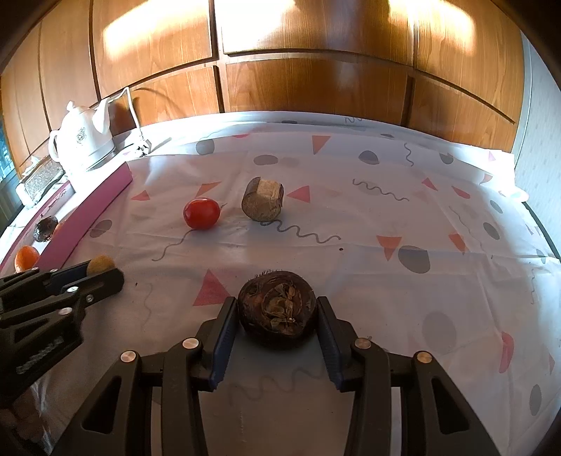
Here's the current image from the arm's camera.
Query: Which is closer to the camera if you compare the surface at (344, 282) and the surface at (269, 416)? Use a full sentence.
Result: For the surface at (344, 282) versus the surface at (269, 416), closer to the camera is the surface at (269, 416).
Query: Which is closer to the camera if you compare the surface at (264, 399) and the surface at (410, 313)? Use a full sentence.
Result: For the surface at (264, 399) versus the surface at (410, 313), closer to the camera is the surface at (264, 399).
Query: Which is closer to the camera if you compare the surface at (170, 166) and the surface at (282, 414)? Use a full sentence.
Result: For the surface at (170, 166) versus the surface at (282, 414), closer to the camera is the surface at (282, 414).
Query: What's the z-distance of the surface at (408, 344) from the camera (cm)? Use a full sentence.
Result: The surface at (408, 344) sits 9.9 centimeters from the camera.
Query: How far is the surface at (269, 416) away from the surface at (344, 282) (cm)? Use a full sentence.
Result: Measured point to point, the surface at (269, 416) and the surface at (344, 282) are 9.2 centimeters apart.
Query: Find the real distance, not the image one, between the surface at (264, 399) and the surface at (282, 414). Answer in cm. Use a full sentence.
Result: The actual distance between the surface at (264, 399) and the surface at (282, 414) is close to 1.2 centimeters.
